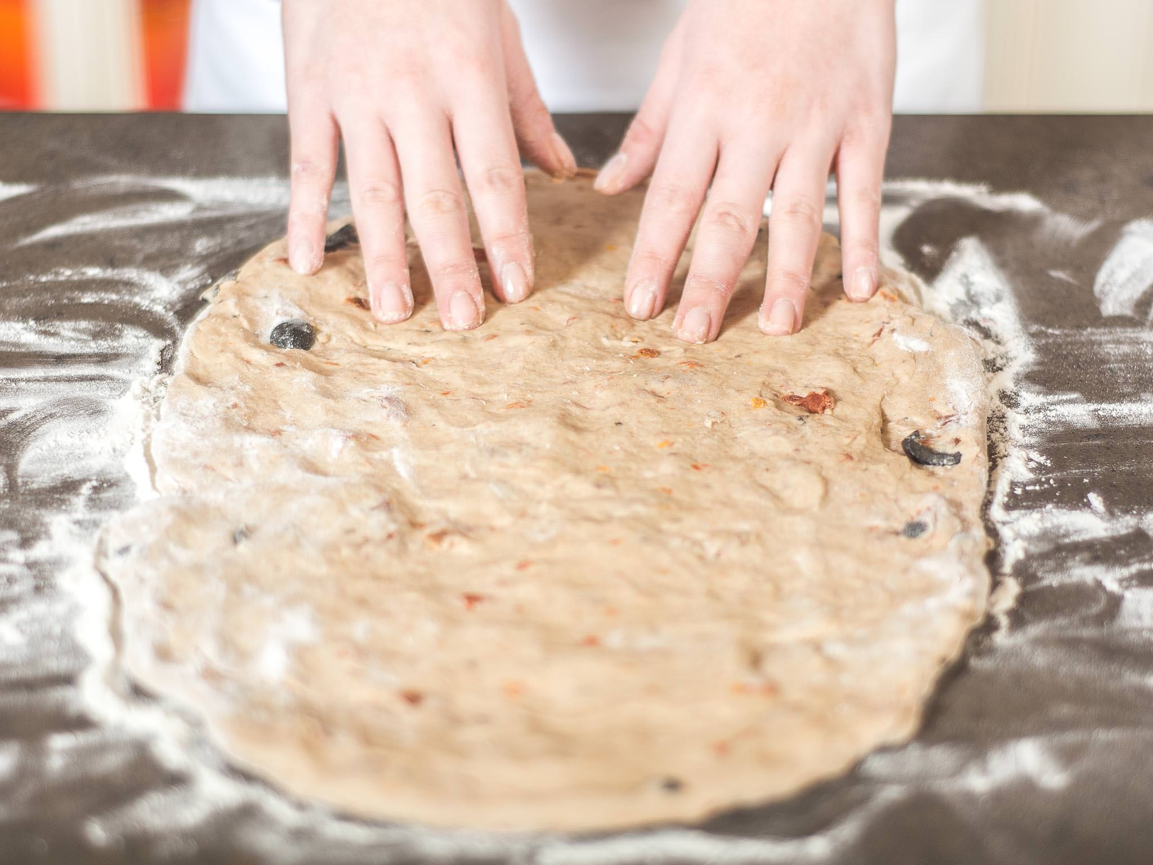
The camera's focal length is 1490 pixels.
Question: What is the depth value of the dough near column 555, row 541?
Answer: 21 inches

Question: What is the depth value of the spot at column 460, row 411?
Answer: 23 inches

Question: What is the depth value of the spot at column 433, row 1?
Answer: 26 inches

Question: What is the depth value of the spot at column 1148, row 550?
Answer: 21 inches

